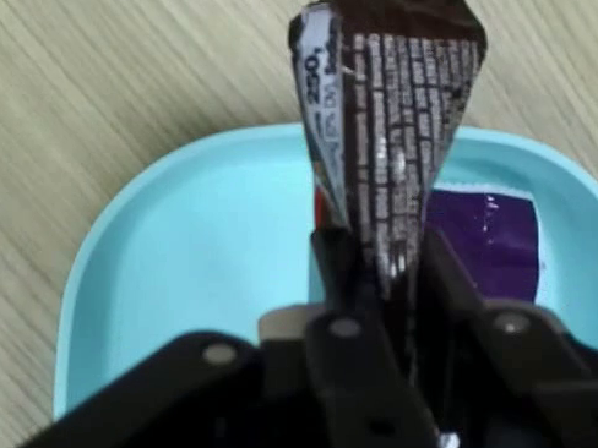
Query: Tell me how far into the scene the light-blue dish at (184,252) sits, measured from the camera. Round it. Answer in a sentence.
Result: The light-blue dish at (184,252) sits 29 cm from the camera.
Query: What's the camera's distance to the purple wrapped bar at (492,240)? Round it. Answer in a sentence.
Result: The camera sees the purple wrapped bar at (492,240) at a depth of 30 cm.
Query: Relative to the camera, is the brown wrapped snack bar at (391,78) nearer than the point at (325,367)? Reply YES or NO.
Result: NO.
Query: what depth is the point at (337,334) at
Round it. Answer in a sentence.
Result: From the look of it, the point at (337,334) is 13 cm from the camera.
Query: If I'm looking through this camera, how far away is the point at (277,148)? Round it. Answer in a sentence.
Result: The z-distance from the camera to the point at (277,148) is 28 cm.
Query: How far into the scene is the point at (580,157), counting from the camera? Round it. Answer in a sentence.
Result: The distance between the camera and the point at (580,157) comes out to 31 cm.
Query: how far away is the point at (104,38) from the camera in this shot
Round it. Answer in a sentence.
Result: From the viewpoint of this photo, the point at (104,38) is 27 cm away.
